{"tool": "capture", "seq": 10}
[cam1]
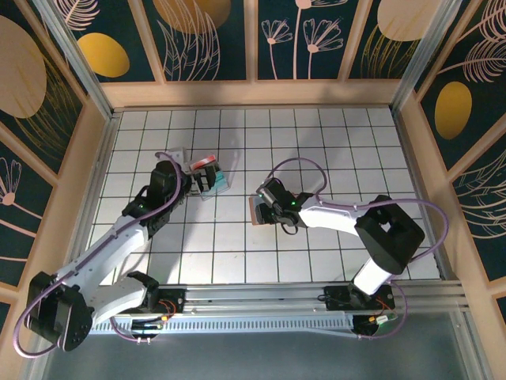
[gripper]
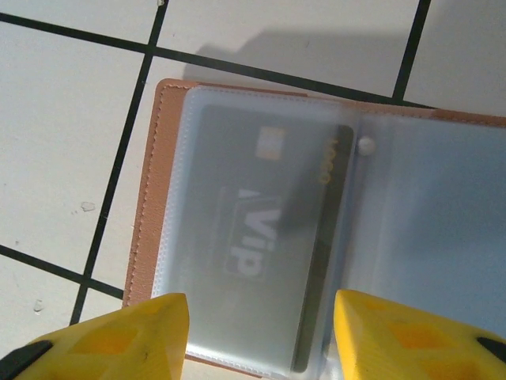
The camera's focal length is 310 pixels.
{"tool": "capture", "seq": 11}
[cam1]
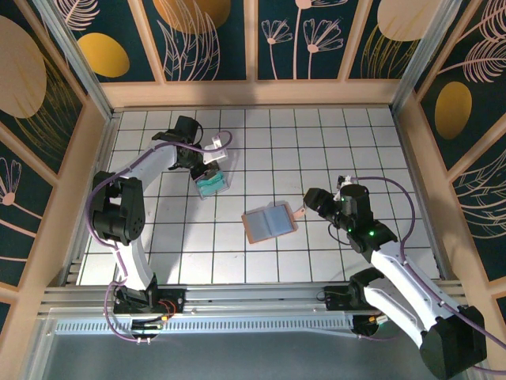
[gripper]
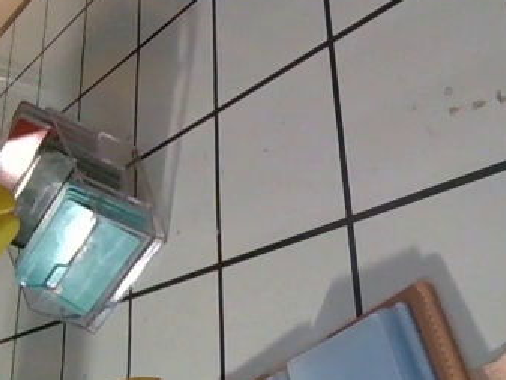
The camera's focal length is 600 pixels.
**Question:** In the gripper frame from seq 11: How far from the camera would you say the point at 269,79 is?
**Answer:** The point at 269,79 sits about 34.8 centimetres away.

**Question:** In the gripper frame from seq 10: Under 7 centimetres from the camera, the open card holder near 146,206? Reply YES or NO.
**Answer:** NO

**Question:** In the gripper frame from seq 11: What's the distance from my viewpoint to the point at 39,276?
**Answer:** Around 42.3 centimetres.

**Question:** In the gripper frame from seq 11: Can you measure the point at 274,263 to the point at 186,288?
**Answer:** I'd say 7.9 centimetres.

